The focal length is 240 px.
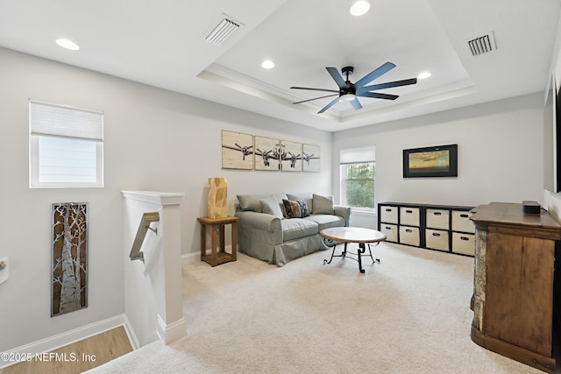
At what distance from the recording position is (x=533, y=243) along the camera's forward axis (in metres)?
1.54

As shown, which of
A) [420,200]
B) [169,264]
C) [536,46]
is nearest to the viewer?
[169,264]

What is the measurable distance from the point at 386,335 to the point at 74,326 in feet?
10.5

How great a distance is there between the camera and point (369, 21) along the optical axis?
89.3 inches

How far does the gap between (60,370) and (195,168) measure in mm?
2583

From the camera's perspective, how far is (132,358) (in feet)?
5.36

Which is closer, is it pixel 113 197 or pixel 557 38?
pixel 557 38

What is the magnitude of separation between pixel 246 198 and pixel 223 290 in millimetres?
1734

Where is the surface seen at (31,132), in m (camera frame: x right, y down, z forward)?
(-2.53, -0.55, 2.43)

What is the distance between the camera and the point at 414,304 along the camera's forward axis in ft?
7.61

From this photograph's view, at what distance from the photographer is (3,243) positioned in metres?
2.28

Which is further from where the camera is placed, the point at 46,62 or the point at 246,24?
the point at 46,62

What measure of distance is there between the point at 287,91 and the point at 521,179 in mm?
3873

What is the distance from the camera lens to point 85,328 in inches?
104

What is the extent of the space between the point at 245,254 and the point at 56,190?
2507 millimetres

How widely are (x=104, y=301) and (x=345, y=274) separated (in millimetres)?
2923

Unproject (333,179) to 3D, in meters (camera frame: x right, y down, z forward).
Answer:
(1.37, -0.18, 6.15)

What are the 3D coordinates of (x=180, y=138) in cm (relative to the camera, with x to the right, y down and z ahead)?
(-148, -71, 351)

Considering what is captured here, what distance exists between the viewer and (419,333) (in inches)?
73.6

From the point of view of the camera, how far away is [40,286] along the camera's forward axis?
244 cm

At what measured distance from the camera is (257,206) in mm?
4082

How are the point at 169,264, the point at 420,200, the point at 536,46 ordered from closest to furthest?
the point at 169,264, the point at 536,46, the point at 420,200
